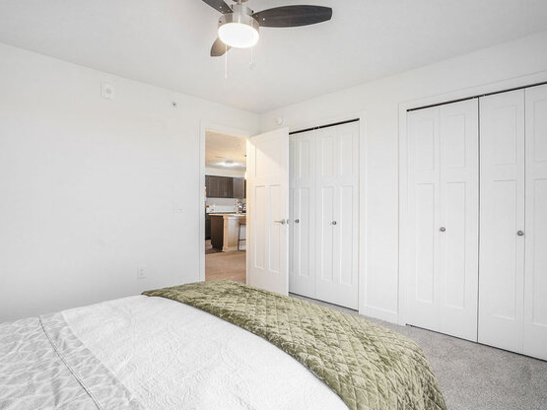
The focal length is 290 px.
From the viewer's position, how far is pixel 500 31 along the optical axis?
7.09 feet

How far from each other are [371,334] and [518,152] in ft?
6.80

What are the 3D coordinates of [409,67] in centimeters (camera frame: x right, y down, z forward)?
(128, -130, 275)

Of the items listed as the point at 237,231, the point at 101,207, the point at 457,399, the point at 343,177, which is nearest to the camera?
the point at 457,399

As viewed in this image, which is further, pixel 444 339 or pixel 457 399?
pixel 444 339

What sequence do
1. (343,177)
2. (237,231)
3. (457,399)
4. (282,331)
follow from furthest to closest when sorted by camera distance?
(237,231)
(343,177)
(457,399)
(282,331)

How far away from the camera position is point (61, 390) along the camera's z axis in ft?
2.86

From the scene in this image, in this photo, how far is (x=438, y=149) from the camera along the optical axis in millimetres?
2678

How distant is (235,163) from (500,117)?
7.14m

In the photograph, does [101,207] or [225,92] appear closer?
[101,207]

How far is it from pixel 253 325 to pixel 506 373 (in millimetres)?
1975

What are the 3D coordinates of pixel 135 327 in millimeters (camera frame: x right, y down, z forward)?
(-610, 543, 1315)

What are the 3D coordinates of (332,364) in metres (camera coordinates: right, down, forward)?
(0.20, 0.53, 0.98)

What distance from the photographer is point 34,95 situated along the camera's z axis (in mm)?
2522

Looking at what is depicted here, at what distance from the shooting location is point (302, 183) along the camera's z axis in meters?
3.78

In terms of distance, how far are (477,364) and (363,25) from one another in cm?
261

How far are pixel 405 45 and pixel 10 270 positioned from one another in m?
3.68

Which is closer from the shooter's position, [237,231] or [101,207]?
[101,207]

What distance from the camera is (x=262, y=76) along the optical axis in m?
2.96

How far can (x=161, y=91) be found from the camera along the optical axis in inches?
128

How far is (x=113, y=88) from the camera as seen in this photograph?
9.62 ft

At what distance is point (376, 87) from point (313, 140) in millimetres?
938

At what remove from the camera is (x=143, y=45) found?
7.94 ft
